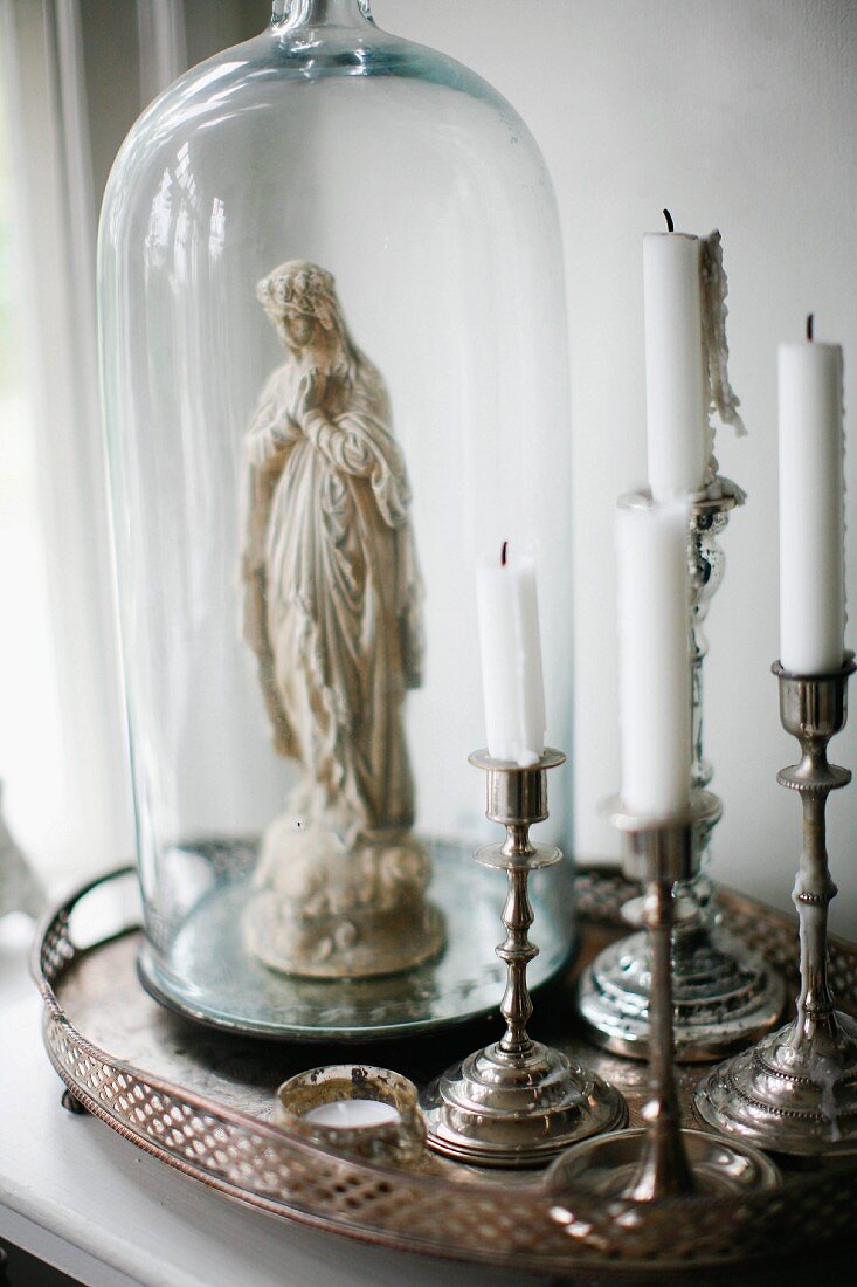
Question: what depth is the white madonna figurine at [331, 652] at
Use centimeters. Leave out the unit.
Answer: 77.7

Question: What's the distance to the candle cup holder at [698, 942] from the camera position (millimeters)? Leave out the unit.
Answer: 769

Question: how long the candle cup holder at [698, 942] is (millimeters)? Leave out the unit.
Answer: 219

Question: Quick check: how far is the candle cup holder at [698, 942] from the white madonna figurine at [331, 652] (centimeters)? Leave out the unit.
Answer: 17.9

